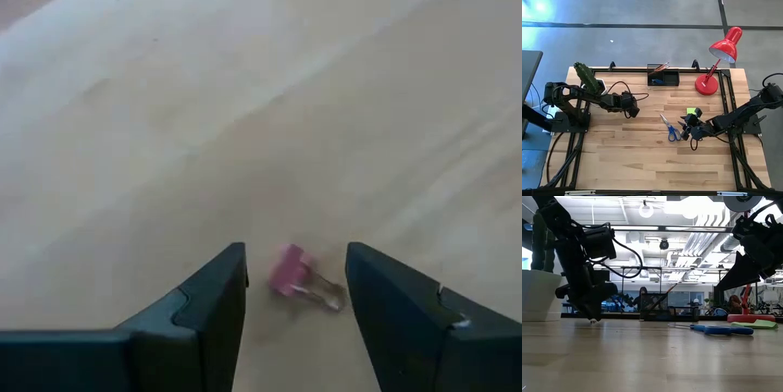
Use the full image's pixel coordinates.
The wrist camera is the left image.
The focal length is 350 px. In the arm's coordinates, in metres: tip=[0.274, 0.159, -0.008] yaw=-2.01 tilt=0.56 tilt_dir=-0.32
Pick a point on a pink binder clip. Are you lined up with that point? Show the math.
Pink binder clip: pixel (293, 272)
Spot straight below the gripper: (303, 261)
Error right in the picture ≈ -0.004 m
Error up in the picture ≈ -0.003 m
Picture right, in the arm's axes = (cos(yaw), sin(yaw)) = (cos(-2.01), sin(-2.01)) = (-0.425, -0.905)
Picture up, in the arm's axes = (-sin(yaw), cos(yaw)) = (0.905, -0.425)
Move = error right * picture right + error up * picture up = -0.004 * (-0.425, -0.905) + (-0.003) * (0.905, -0.425) = (-0.001, 0.005) m
New position = tip + move = (0.274, 0.159) + (-0.001, 0.005) = (0.273, 0.164) m
Distance to move = sqrt((-0.001)^2 + 0.005^2) = 0.005 m
Lined up (within 0.02 m)? 0.005 < 0.02, so yes
